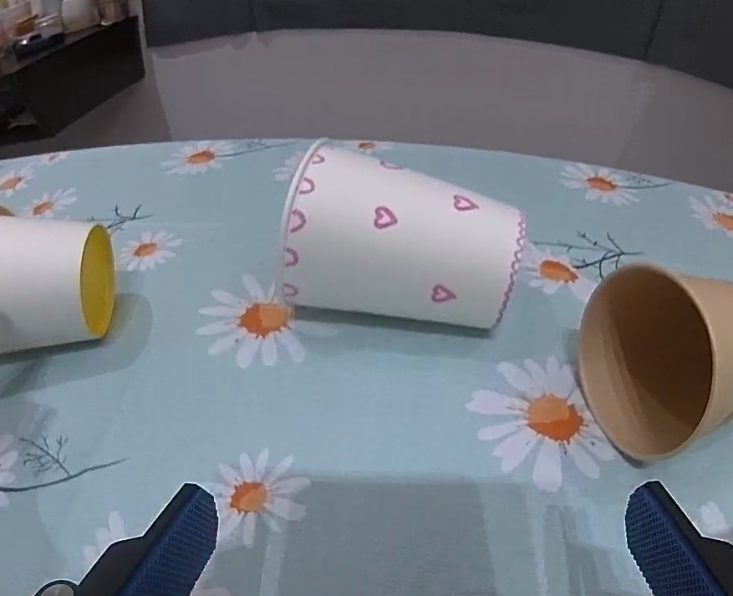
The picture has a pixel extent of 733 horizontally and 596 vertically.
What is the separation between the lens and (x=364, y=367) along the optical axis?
8.15 inches

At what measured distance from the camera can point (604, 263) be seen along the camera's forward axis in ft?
0.868

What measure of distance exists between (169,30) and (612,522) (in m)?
1.024

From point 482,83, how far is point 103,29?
0.687 meters

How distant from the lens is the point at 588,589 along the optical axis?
13.0cm

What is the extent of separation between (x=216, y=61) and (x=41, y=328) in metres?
0.830

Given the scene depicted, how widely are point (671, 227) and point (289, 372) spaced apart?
0.267 meters

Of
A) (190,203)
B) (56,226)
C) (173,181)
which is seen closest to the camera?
(56,226)

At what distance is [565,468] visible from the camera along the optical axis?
0.166 m

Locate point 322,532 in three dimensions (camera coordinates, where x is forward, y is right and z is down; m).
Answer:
(0.151, -0.015, 0.074)

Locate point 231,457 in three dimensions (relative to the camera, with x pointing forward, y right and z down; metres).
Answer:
(0.174, -0.049, 0.056)

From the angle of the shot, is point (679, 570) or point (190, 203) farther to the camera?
point (190, 203)

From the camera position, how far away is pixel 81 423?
0.606 feet

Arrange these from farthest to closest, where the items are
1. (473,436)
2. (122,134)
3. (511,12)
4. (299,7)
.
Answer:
(122,134) > (299,7) > (511,12) > (473,436)

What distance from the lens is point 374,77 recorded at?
848 millimetres

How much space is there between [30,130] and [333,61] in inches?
21.62

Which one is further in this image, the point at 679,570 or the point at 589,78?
the point at 589,78

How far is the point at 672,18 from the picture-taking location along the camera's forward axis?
0.661 meters

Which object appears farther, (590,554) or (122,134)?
(122,134)

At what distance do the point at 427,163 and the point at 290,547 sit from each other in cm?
28.3

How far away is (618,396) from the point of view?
0.607 feet

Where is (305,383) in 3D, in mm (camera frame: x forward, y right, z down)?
(201, -24, 33)

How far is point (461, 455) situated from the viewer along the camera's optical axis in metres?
0.173
